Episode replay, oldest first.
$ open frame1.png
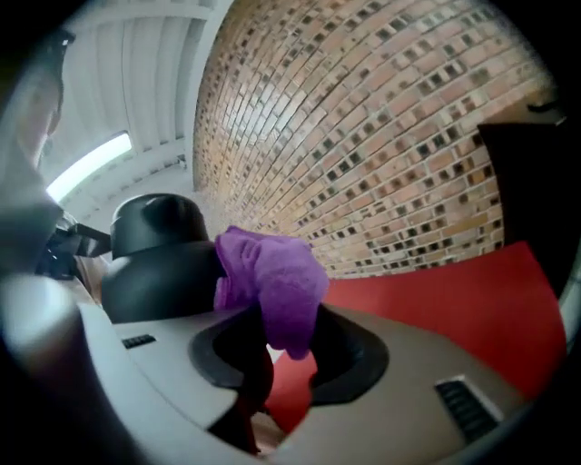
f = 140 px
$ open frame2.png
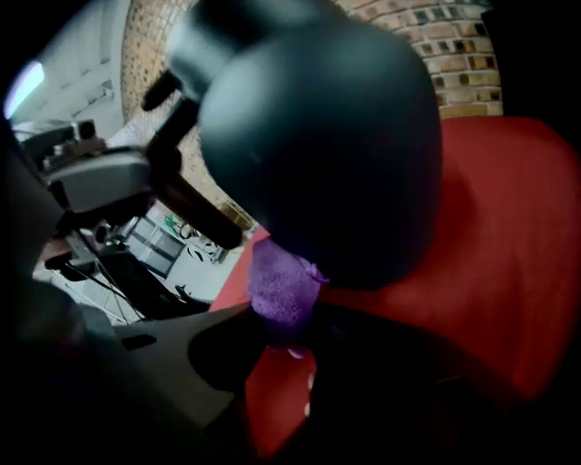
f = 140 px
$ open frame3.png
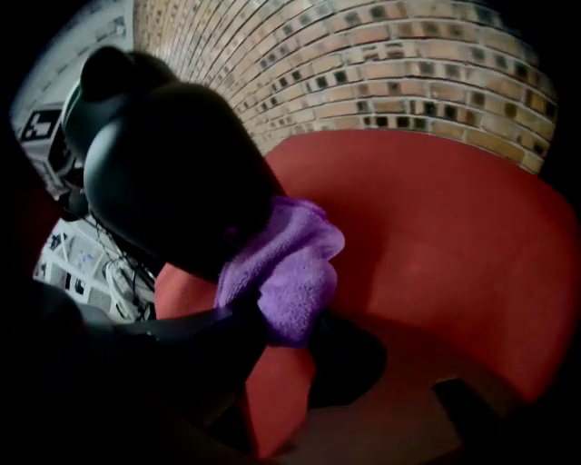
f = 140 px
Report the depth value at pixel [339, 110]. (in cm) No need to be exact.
43
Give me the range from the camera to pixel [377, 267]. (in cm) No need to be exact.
10
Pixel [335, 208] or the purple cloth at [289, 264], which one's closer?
purple cloth at [289, 264]
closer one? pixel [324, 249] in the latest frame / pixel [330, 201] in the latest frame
pixel [324, 249] in the latest frame
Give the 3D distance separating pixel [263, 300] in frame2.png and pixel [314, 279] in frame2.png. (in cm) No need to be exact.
4
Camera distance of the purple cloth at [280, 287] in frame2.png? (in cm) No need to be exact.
8
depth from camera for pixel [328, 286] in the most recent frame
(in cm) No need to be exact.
8
